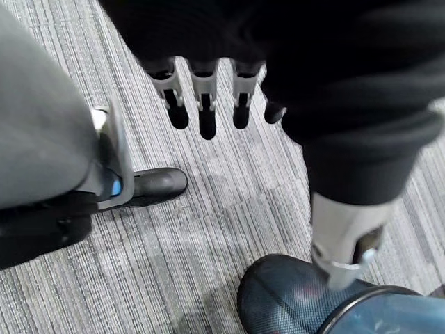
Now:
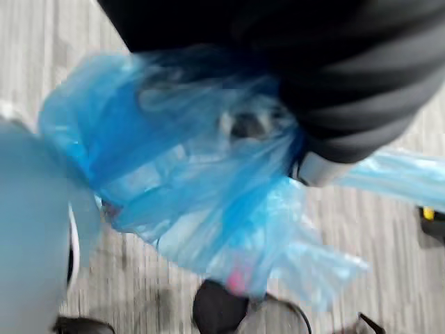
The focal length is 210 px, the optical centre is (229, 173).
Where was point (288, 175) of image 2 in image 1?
moved
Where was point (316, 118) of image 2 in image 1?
on the gripper
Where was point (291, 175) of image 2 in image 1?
moved
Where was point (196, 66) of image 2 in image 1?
moved
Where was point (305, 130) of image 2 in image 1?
on the gripper
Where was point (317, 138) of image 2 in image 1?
on the gripper
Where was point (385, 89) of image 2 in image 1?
on the gripper
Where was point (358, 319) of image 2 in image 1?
out of view
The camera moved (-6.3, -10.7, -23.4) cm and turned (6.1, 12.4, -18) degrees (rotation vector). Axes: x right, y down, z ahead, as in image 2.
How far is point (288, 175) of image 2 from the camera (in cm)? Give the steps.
In image 1: it moved, so can't triangulate
Depth by eye: about 9.9 cm
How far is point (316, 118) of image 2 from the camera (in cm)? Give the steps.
In image 1: it moves with the camera, so can't triangulate
Depth by eye: about 6.3 cm
